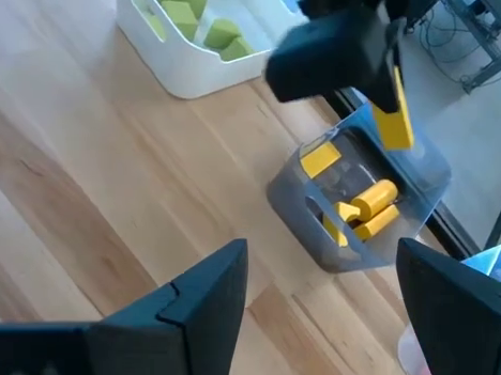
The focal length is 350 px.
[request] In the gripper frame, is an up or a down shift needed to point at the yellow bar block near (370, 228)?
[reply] The gripper should go down.
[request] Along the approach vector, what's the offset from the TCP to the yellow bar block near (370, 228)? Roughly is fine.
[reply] Close to 25 centimeters.
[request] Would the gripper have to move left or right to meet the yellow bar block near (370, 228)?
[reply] The answer is right.
